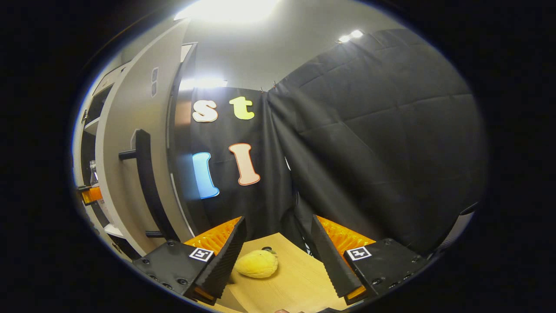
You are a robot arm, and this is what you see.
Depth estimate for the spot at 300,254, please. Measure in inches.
Approx. 20.8 inches
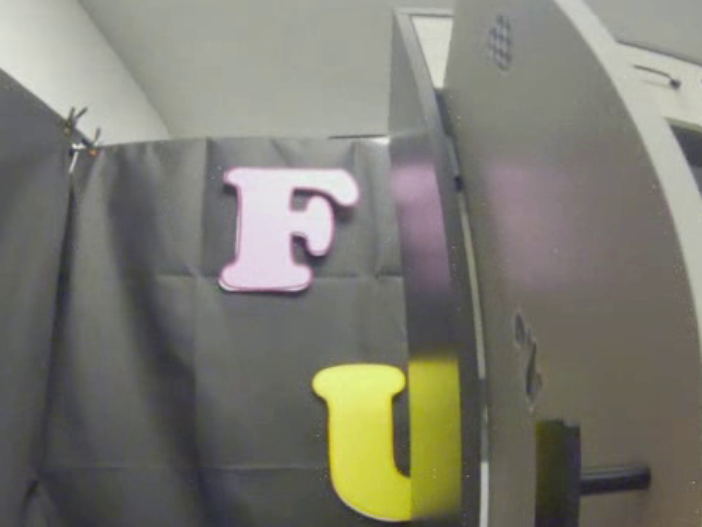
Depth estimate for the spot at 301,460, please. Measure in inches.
Approx. 31.7 inches
